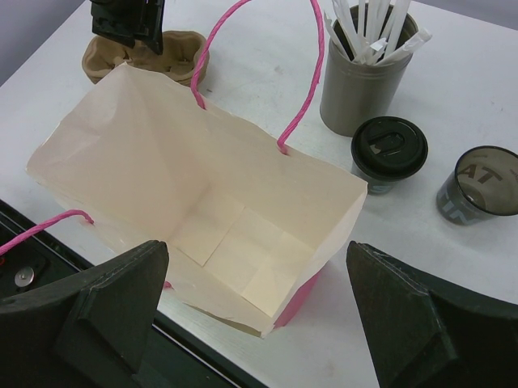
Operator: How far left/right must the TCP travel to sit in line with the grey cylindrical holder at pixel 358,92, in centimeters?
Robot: right by 13.4
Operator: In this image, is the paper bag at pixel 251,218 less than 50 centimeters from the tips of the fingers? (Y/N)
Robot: Y
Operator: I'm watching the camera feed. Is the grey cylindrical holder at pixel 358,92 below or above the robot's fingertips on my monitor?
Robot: above
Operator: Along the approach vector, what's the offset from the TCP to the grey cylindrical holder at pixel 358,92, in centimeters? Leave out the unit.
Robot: 28.2
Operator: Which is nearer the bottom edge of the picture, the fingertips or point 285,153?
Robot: the fingertips
